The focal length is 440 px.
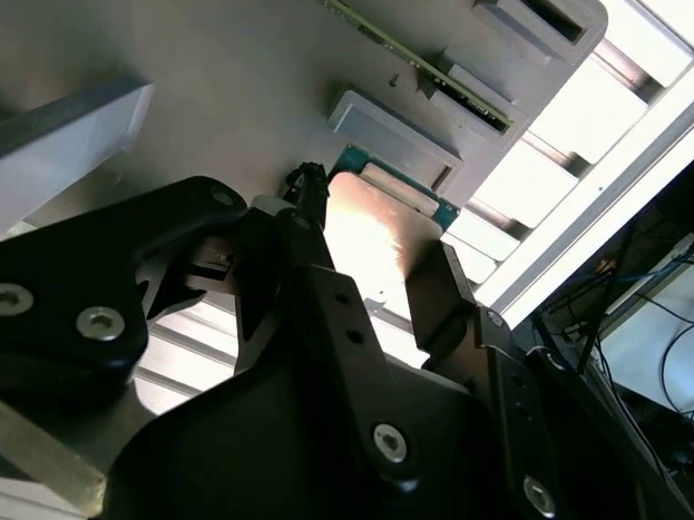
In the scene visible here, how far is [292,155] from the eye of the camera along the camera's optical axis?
0.192 metres

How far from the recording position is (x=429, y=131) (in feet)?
0.607

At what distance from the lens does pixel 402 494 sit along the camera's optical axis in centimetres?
6.1

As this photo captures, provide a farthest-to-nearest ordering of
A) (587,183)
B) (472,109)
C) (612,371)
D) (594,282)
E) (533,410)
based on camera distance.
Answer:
(612,371) → (594,282) → (587,183) → (472,109) → (533,410)

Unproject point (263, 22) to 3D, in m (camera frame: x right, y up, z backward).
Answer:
(-0.032, 0.090, -0.164)

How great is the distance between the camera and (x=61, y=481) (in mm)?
60

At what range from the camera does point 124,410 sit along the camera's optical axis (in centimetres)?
6.7

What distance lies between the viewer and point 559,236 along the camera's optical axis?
0.222 m

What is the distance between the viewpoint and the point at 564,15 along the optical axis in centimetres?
14.2

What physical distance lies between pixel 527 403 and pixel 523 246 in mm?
150

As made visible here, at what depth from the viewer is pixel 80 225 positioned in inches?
3.19

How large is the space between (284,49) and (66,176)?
3.59 inches

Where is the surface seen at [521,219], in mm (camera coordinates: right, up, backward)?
(86, 20, -217)

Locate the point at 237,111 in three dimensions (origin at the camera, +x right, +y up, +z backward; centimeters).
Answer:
(-4.6, 6.2, -18.3)

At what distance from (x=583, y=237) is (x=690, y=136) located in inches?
2.41

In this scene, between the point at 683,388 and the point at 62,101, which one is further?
the point at 683,388

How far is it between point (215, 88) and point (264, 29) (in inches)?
1.21

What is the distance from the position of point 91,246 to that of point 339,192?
0.080 metres

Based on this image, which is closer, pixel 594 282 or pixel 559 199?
pixel 559 199

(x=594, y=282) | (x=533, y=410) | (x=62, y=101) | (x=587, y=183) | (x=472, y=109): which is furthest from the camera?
(x=594, y=282)

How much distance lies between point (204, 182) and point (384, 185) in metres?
0.059

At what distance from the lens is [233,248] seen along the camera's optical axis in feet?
0.349
